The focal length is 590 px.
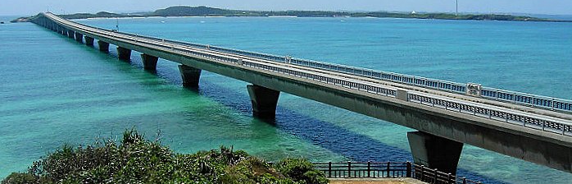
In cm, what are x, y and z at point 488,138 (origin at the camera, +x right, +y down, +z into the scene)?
(897, 205, 2624)

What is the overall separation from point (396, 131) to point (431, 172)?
14600 mm

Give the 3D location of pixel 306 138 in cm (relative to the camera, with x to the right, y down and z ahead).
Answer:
(140, 323, 4126)

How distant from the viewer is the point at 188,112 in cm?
5254

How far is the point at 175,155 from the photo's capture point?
72.6ft

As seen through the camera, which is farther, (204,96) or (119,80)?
(119,80)

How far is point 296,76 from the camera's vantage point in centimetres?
4308

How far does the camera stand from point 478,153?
3733cm

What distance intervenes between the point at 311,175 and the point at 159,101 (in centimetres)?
3746

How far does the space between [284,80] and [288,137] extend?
4.85 m

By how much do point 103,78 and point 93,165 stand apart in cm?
6172

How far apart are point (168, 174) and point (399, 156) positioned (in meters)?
20.5

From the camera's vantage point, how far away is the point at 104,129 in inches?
1747

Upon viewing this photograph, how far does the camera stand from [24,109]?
175ft

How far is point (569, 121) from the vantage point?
23011 millimetres

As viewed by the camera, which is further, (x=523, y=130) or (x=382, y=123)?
(x=382, y=123)

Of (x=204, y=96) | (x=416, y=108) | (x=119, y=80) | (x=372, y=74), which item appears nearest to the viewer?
(x=416, y=108)

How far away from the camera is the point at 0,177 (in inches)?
1252

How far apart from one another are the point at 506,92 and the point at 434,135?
190 inches

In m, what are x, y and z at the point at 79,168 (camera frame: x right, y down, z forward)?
(-6.80, 2.52, 19.37)

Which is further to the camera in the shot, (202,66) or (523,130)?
(202,66)

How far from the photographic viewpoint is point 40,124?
4628 cm

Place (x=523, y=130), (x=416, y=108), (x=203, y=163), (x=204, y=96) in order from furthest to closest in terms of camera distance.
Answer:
(x=204, y=96) → (x=416, y=108) → (x=523, y=130) → (x=203, y=163)
